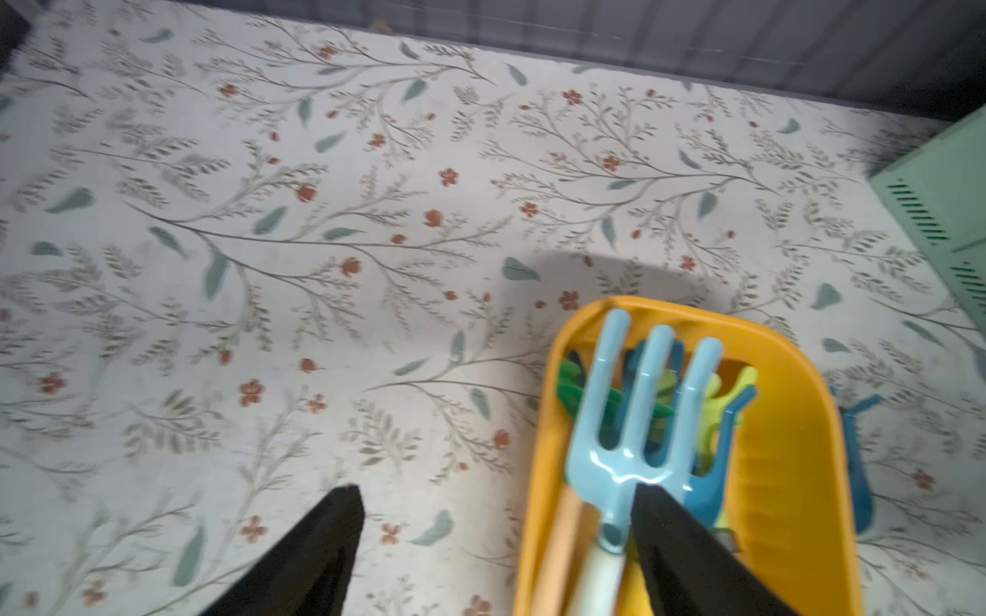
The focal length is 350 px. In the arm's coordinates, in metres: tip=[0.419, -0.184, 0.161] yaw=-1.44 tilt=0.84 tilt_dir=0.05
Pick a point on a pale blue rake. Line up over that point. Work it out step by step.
Pale blue rake: pixel (612, 464)
Going straight down, the gripper lands at: (474, 471)
Error right in the image ≈ 0.075 m
Error up in the image ≈ 0.005 m
Image right, in the arm's axes = (cos(yaw), sin(yaw)) = (cos(-1.44), sin(-1.44)) = (0.130, -0.991)
Image up, in the arm's axes = (-sin(yaw), cos(yaw)) = (0.991, 0.130)
Move = error right * image right + error up * image up = 0.075 * (0.130, -0.991) + 0.005 * (0.991, 0.130) = (0.015, -0.074) m
Target = tip + move = (0.419, -0.184) + (0.015, -0.074) = (0.434, -0.258) m
Length of the move = sqrt(0.015^2 + (-0.074)^2) = 0.076 m
Already lined up (within 0.02 m)? 0.076 >= 0.02, so no
